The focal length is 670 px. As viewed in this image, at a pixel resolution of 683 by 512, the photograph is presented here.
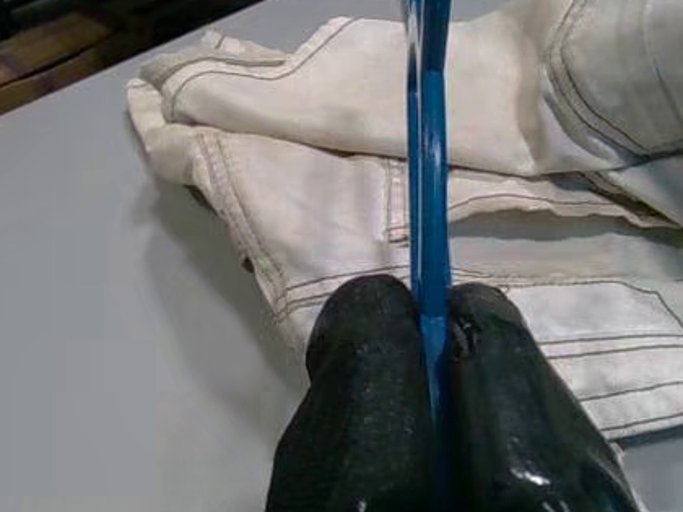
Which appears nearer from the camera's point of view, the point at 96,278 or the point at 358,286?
the point at 358,286

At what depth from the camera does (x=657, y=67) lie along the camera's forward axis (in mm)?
232

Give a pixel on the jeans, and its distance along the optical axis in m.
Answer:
(657, 85), 0.235 m

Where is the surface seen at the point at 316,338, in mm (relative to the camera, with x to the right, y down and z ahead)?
(-3, 11, 86)

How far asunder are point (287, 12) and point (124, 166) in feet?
0.924

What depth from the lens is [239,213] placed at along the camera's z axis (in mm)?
259

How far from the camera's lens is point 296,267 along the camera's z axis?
0.238m

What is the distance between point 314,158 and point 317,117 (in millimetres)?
35

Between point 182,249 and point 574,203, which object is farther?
point 182,249

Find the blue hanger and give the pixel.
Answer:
(425, 164)

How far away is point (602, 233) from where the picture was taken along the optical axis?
26.9 cm

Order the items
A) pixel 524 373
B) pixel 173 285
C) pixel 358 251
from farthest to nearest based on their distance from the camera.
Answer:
pixel 173 285 → pixel 358 251 → pixel 524 373

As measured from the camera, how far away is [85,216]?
38.9 cm

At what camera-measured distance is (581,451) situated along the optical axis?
0.063 meters

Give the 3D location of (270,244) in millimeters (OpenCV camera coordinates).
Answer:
(-26, -4, 246)

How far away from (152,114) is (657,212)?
0.341 metres

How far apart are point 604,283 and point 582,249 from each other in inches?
1.27

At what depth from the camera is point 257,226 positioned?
252 millimetres

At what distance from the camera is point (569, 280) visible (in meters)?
0.246
